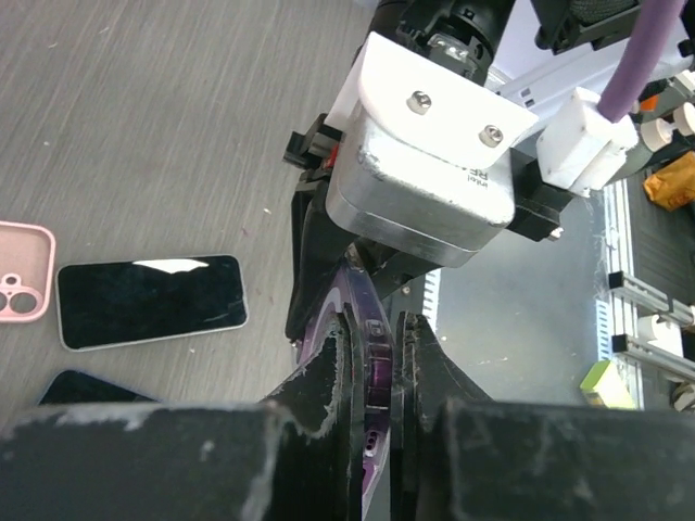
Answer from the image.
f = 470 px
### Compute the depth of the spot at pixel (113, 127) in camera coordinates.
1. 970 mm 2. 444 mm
2. 444 mm

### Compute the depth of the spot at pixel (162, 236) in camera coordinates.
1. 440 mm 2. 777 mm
1. 440 mm

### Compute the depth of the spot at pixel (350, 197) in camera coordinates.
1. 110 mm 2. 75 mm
1. 110 mm

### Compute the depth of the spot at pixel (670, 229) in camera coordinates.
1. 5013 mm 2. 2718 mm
2. 2718 mm

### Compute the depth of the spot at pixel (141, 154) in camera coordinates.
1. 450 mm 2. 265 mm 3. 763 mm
1. 450 mm

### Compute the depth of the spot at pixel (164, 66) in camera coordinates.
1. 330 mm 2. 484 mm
2. 484 mm

